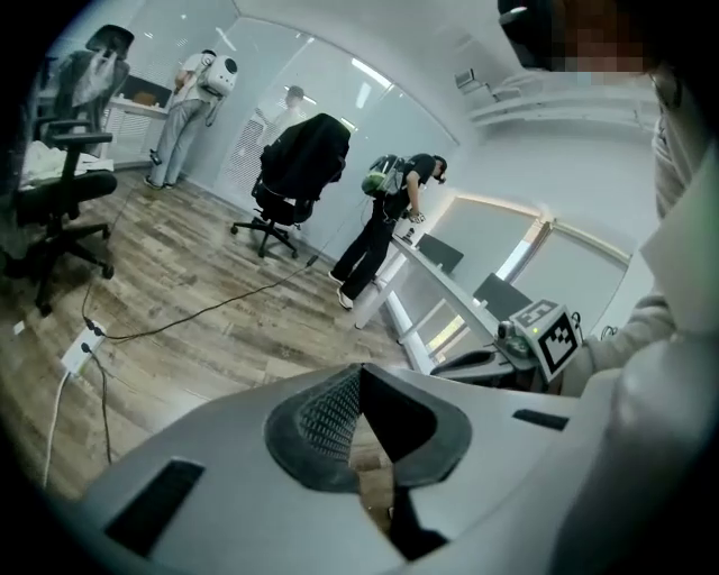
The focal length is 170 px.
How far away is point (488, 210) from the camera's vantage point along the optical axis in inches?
58.03

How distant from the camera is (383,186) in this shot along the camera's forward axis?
47.41 inches

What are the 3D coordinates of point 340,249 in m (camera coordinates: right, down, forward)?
(-0.215, -0.441, 2.245)

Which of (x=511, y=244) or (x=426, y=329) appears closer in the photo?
(x=511, y=244)

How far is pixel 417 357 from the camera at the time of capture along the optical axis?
140.1cm

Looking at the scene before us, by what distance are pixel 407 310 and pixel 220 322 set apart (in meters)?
1.769

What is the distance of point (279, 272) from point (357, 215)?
1.243m

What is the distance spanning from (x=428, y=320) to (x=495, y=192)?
1.489 meters

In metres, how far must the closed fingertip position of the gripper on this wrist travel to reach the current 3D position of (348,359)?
1.010

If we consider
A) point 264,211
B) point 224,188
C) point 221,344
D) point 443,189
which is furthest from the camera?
point 443,189

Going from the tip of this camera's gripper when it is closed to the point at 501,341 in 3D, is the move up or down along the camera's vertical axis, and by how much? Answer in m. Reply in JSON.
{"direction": "down", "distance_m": 0.029}

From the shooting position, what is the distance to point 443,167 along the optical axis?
4.422 feet

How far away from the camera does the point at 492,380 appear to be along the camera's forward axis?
15.2cm

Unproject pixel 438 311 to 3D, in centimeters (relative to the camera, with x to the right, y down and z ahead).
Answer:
(81.4, 28.9, 158.9)

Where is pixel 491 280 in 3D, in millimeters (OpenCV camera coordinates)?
(970, -18, 1043)

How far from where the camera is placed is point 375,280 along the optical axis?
2.547 m

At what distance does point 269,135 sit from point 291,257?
1436 mm

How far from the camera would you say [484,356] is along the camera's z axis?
19.8 centimetres

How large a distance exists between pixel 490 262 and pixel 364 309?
1.265 meters

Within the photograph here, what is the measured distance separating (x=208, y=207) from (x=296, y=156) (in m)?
1.197

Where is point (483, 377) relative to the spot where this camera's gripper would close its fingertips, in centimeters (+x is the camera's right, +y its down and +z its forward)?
(14.0, 5.8, 4.6)

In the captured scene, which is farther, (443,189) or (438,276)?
(443,189)

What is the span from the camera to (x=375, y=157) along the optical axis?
171.7cm

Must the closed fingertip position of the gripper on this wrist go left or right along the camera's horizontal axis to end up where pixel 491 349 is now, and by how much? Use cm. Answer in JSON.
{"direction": "right", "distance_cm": 18.3}

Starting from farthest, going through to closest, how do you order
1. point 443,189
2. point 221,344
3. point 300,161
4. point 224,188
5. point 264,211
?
1. point 443,189
2. point 224,188
3. point 264,211
4. point 300,161
5. point 221,344

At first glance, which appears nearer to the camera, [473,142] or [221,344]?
[221,344]

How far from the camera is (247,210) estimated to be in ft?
5.905
